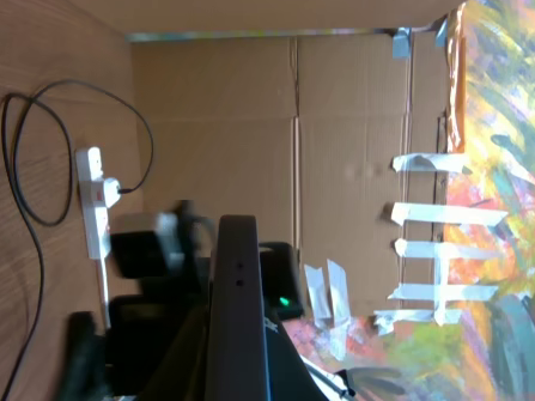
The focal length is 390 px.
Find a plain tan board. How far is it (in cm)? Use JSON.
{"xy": [141, 0], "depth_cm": 69.2}
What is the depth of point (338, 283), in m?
1.141
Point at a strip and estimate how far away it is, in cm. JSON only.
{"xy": [408, 211], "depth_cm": 109.2}
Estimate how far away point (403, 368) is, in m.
1.195
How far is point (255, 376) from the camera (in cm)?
6.4
